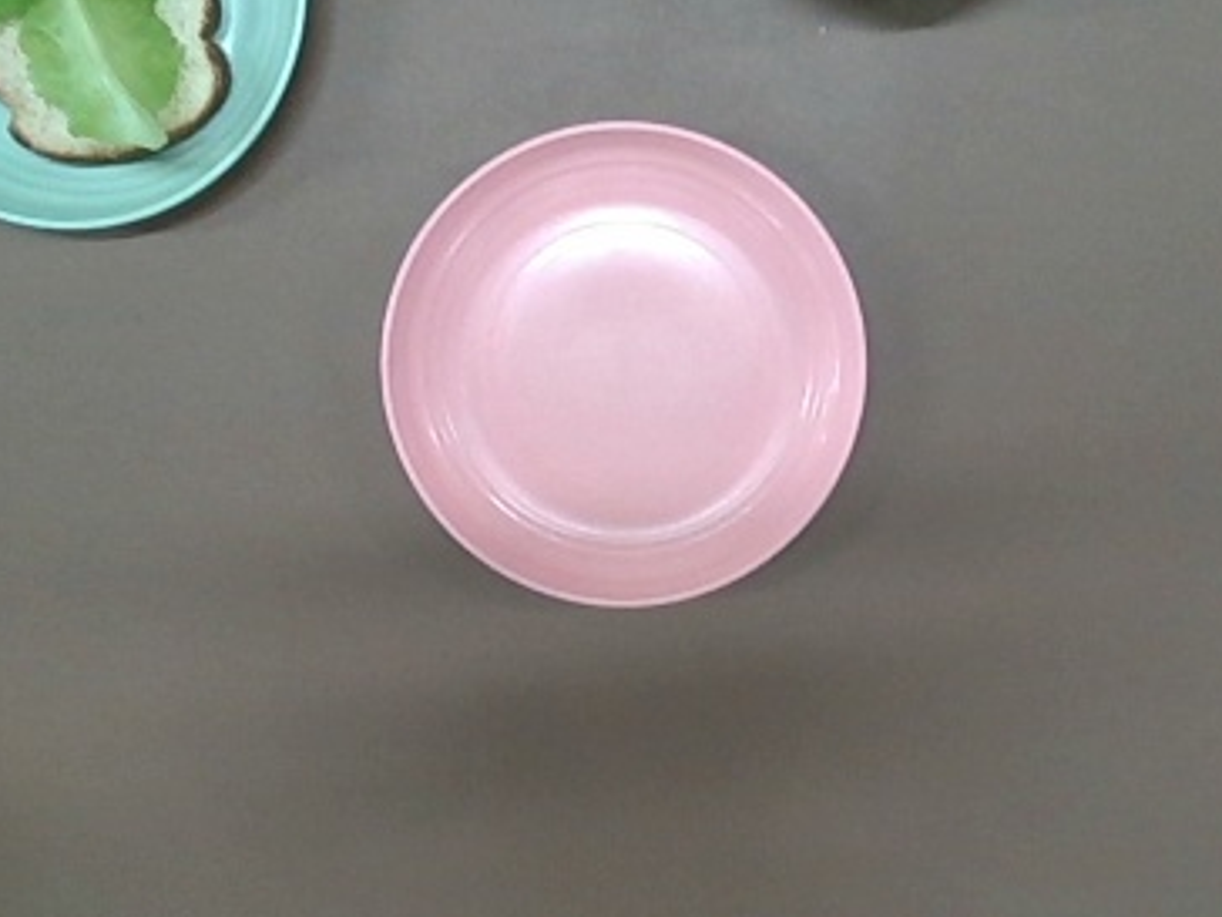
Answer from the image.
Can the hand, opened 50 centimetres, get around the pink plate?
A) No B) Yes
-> B
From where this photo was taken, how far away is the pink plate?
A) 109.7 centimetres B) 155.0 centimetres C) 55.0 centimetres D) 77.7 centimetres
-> C
